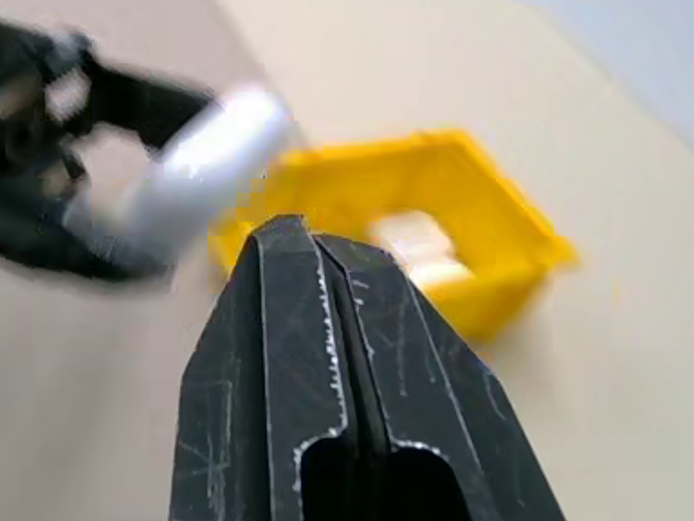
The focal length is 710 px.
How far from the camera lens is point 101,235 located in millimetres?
199

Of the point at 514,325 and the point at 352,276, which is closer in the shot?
the point at 352,276

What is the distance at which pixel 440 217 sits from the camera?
469 millimetres

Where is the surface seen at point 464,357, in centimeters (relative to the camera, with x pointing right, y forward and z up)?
(1.1, 7.0, -0.9)

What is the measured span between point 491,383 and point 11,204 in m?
0.17

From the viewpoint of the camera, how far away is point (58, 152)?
23.5 centimetres

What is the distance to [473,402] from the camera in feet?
0.22

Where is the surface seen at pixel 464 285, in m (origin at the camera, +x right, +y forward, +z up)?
(0.060, 0.386, -0.013)

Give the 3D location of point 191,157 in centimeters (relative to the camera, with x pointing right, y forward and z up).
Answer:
(-4.3, 19.5, 2.9)

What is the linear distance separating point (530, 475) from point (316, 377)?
0.02m

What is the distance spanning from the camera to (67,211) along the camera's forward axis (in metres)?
0.20

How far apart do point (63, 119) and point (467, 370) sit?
212 millimetres

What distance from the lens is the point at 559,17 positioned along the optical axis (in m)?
0.76

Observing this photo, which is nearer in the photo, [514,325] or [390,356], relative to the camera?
[390,356]

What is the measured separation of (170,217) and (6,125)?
6.7 cm

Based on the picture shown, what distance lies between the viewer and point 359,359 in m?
0.07

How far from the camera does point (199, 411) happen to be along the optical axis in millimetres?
63

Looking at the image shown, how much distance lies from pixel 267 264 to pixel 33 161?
17.9 cm

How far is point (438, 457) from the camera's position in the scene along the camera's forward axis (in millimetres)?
61

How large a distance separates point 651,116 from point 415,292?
0.72 meters
